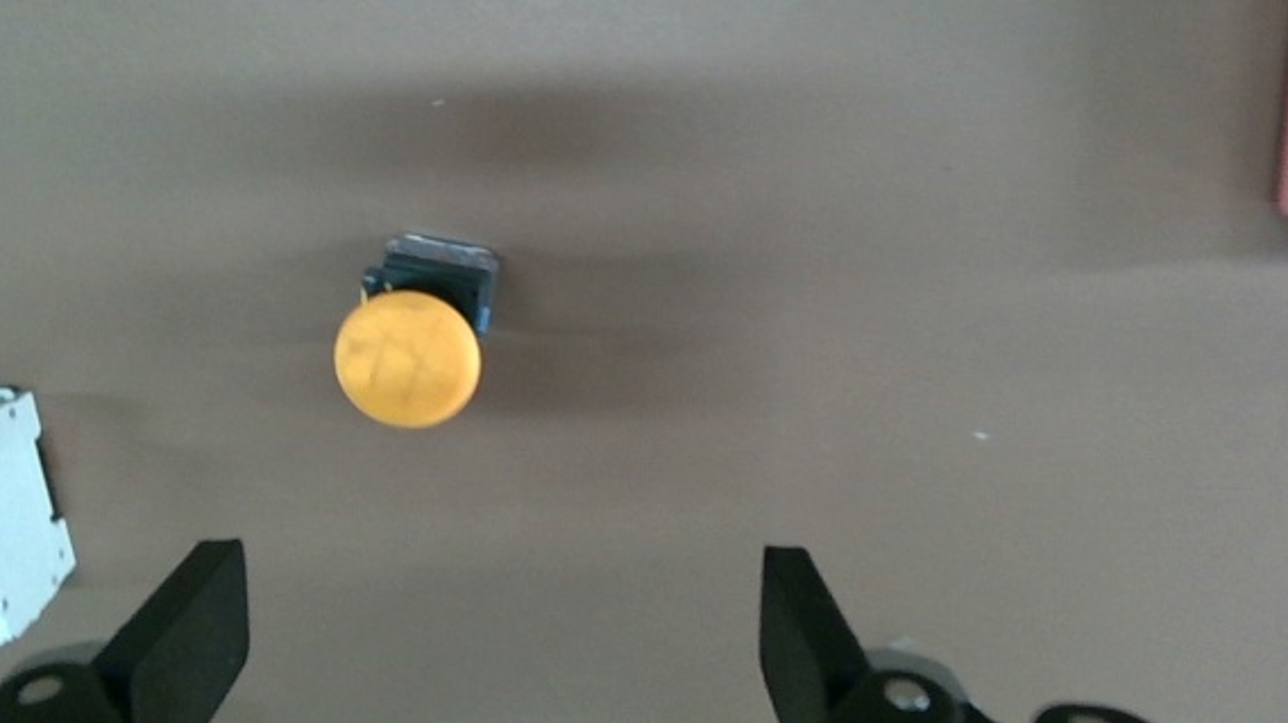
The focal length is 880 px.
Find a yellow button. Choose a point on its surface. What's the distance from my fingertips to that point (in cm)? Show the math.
Where the fingertips would meet: pixel (512, 570), depth ≈ 16.4 cm
Yellow button: pixel (407, 354), depth ≈ 23.5 cm
Forward = object depth - fingertip depth = 23.5 - 16.4 = 7.1 cm
Right of the fingertips ≈ -3.3 cm
Down from the fingertips ≈ -3.2 cm
Straight-line distance = sqrt(forward^2 + right^2 + down^2) = sqrt(7.1^2 + (-3.3)^2 + (-3.2)^2) = 8.5 cm
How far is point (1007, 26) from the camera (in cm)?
29.5
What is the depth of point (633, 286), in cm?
31.3
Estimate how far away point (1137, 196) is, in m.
0.311
